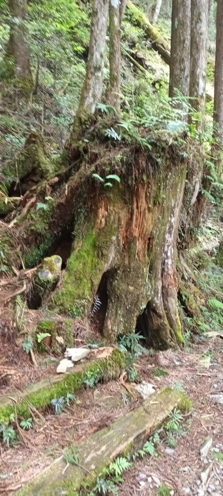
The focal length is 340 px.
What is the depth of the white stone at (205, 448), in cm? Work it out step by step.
Edge pixels: (211, 438), (201, 459)
Physical size ≈ 24.3 cm
Size in the image = sqrt((211 - 201)^2 + (459 - 438)^2) = 23 px
Depth = focal length * physical size / size in the image = 340 * 24.3 / 23 = 359.2 cm
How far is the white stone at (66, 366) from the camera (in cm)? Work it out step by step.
Edge pixels: (56, 372), (71, 360)
Physical size ≈ 21.8 cm
Size in the image = sqrt((71 - 56)^2 + (372 - 360)^2) = 19 px
Depth = focal length * physical size / size in the image = 340 * 21.8 / 19 = 390.1 cm
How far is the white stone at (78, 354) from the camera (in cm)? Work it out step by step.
Edge pixels: (64, 353), (89, 352)
Physical size ≈ 30.4 cm
Size in the image = sqrt((89 - 64)^2 + (353 - 352)^2) = 25 px
Depth = focal length * physical size / size in the image = 340 * 30.4 / 25 = 413.4 cm
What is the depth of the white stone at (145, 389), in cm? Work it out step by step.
Edge pixels: (136, 385), (147, 398)
Physical size ≈ 20.5 cm
Size in the image = sqrt((147 - 136)^2 + (398 - 385)^2) = 17 px
Depth = focal length * physical size / size in the image = 340 * 20.5 / 17 = 410.0 cm
